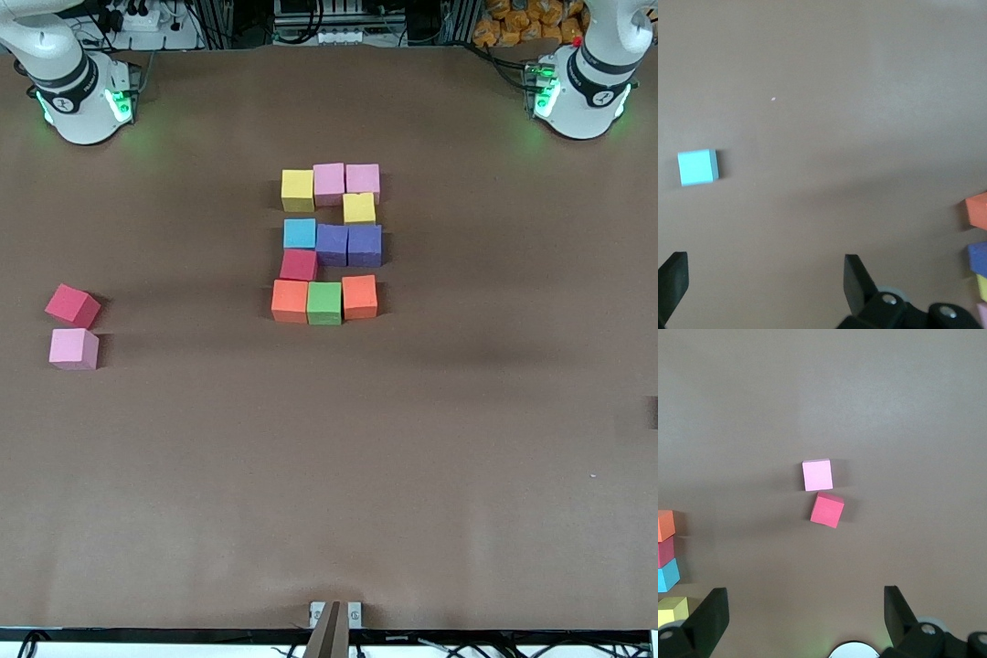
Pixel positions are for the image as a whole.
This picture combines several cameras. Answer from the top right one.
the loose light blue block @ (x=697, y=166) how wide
0.071 metres
